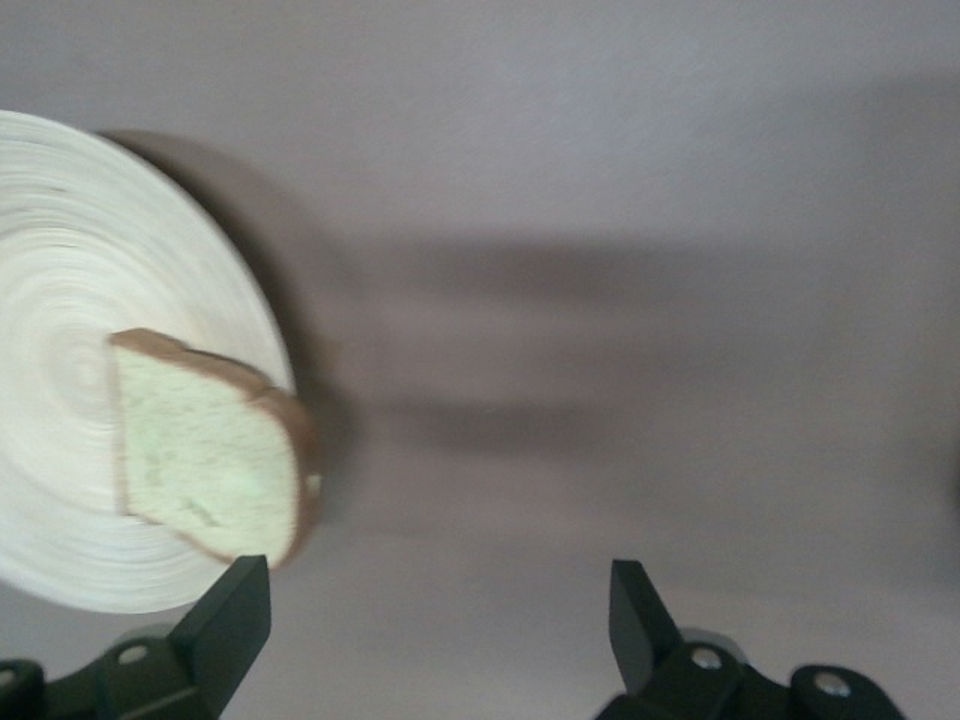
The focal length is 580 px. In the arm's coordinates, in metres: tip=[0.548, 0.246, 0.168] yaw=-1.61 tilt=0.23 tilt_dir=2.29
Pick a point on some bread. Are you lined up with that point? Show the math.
Bread: pixel (218, 446)
Where the gripper would land: (512, 387)
Gap right in the image ≈ -0.148 m
Gap up in the image ≈ -0.021 m
Image right, in the arm's axes = (cos(yaw), sin(yaw)) = (cos(-1.61), sin(-1.61)) = (-0.039, -0.999)
Image up, in the arm's axes = (-sin(yaw), cos(yaw)) = (0.999, -0.039)
Move = gap right × image right + gap up × image up = -0.148 × (-0.039, -0.999) + (-0.021) × (0.999, -0.039) = (-0.015, 0.149) m
Target = tip + move = (0.548, 0.246) + (-0.015, 0.149) = (0.533, 0.395) m
Distance to move = √((-0.015)² + 0.149²) = 0.150 m
Lined up (within 0.02 m)? 0.150 ≥ 0.02, so no
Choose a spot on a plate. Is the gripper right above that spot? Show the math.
Plate: pixel (108, 251)
Where the gripper would land: (512, 387)
Gap right in the image ≈ -0.222 m
Gap up in the image ≈ 0.077 m
Image right, in the arm's axes = (cos(yaw), sin(yaw)) = (cos(-1.61), sin(-1.61)) = (-0.039, -0.999)
Image up, in the arm's axes = (-sin(yaw), cos(yaw)) = (0.999, -0.039)
Move = gap right × image right + gap up × image up = -0.222 × (-0.039, -0.999) + 0.077 × (0.999, -0.039) = (0.086, 0.219) m
Target = tip + move = (0.548, 0.246) + (0.086, 0.219) = (0.634, 0.465) m
Distance to move = √(0.086² + 0.219²) = 0.235 m
Lined up (within 0.02 m)? 0.235 ≥ 0.02, so no
